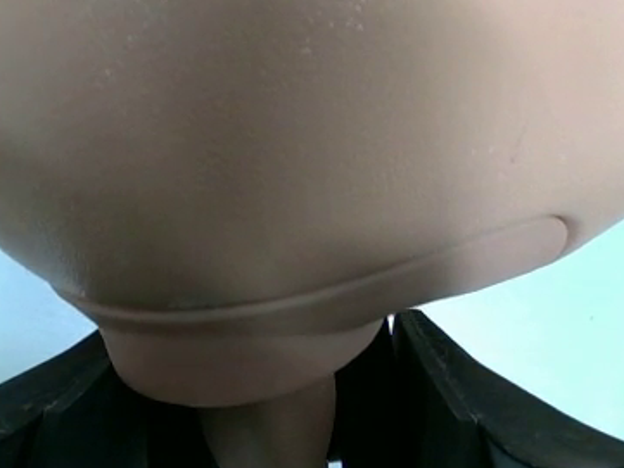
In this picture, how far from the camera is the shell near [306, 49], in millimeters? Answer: About 72 mm.
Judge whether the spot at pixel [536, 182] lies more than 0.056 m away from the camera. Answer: Yes.
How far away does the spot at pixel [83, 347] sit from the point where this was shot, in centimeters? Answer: About 11.5 cm.
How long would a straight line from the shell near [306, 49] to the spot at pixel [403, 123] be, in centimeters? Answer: About 1.4 cm.
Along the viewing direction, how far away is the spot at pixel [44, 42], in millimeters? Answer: About 70 mm.
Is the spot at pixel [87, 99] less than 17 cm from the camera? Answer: Yes.
